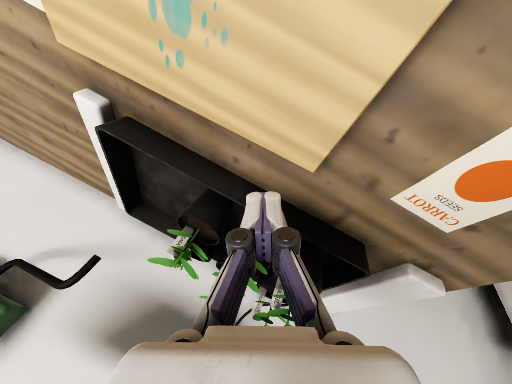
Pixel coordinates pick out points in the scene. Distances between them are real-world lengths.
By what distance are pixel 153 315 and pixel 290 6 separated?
1.742 ft

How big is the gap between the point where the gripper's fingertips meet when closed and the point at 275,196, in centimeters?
1.6

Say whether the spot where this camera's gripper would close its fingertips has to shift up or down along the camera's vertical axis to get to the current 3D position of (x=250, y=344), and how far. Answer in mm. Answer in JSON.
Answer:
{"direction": "down", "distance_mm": 22}

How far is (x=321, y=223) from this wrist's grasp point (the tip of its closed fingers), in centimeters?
17.6

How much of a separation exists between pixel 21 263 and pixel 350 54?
0.562m

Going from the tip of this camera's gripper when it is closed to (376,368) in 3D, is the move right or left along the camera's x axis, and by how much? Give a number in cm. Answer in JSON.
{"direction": "right", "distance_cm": 2.1}

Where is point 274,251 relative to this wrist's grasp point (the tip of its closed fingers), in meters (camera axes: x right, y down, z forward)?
(0.004, 0.014, -0.035)

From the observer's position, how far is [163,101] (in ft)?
0.791

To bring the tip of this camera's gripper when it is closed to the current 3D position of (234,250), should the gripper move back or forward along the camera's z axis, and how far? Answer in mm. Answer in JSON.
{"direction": "back", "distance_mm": 41}

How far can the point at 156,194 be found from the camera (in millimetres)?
406

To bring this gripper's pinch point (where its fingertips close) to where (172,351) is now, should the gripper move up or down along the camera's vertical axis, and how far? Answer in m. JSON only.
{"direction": "down", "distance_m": 0.022}

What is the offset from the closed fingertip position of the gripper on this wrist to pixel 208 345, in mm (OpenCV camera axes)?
(-18, 22, -86)

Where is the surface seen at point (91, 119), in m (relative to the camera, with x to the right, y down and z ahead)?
(-0.236, -0.104, 0.276)

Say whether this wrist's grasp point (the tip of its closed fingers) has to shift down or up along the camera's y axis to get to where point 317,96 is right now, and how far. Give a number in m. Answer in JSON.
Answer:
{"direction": "up", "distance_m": 0.096}

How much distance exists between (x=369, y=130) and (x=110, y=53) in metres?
0.271

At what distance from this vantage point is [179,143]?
0.282 m

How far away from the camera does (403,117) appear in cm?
16.4

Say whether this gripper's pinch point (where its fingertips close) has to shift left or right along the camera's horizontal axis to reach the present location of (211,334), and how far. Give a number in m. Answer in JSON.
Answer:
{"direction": "left", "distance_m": 0.018}

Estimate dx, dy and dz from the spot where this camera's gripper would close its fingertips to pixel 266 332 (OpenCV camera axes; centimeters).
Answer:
(-0.3, 2.2, -8.1)

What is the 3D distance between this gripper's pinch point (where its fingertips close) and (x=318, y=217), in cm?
17.4
